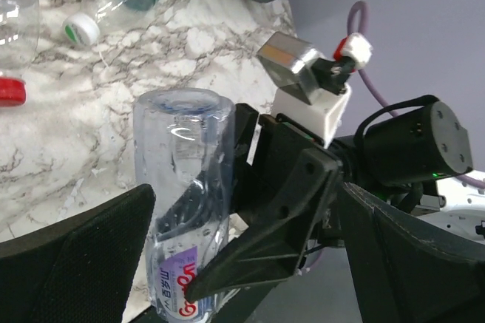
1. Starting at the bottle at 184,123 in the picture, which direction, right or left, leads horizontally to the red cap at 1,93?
Left
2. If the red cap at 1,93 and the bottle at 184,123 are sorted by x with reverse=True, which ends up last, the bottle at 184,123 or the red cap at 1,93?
The red cap
